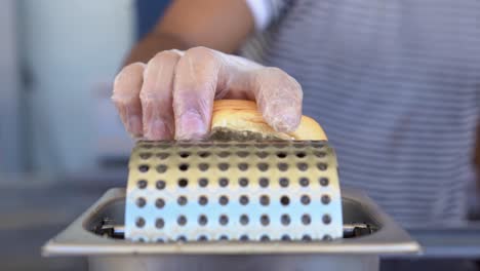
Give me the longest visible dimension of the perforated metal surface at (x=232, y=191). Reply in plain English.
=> I'd guess 102 mm.
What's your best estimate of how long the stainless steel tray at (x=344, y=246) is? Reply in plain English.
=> 164 mm, roughly.
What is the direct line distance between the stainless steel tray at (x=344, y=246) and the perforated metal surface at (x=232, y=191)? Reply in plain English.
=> Around 67 mm.
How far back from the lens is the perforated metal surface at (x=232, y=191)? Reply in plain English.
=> It's about 417 mm away.
